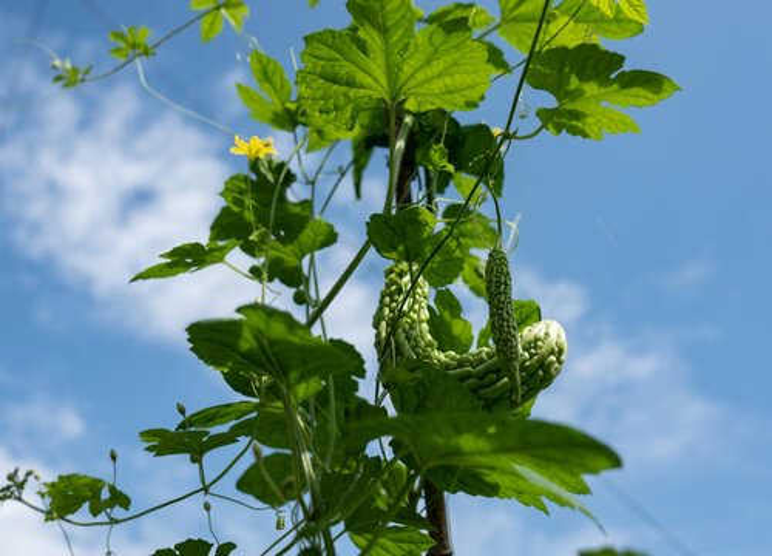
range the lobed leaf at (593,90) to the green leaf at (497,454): 30.1 cm
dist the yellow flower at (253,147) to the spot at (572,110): 24.7 cm
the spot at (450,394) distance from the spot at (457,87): 20.8 cm
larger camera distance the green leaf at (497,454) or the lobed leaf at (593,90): The lobed leaf
